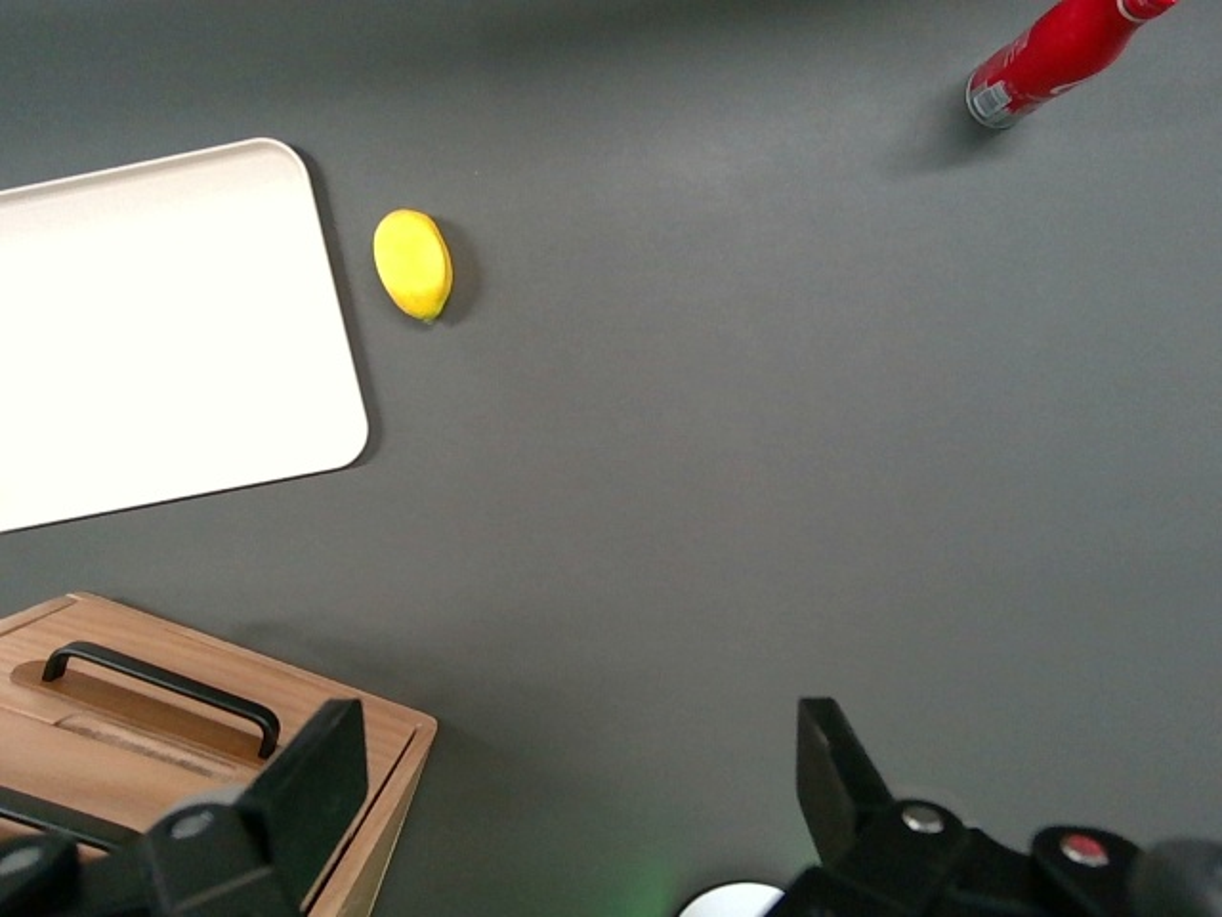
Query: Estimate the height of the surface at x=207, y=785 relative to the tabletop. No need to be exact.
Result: Around 175 millimetres
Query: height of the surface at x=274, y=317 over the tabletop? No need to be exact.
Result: Around 0 millimetres
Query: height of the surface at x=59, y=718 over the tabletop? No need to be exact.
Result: Around 160 millimetres
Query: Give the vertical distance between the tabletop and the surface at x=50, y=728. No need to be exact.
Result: Around 170 millimetres
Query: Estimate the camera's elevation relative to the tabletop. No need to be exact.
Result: Around 620 millimetres
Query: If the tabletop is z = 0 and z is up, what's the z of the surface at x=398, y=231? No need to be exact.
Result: Around 38 millimetres
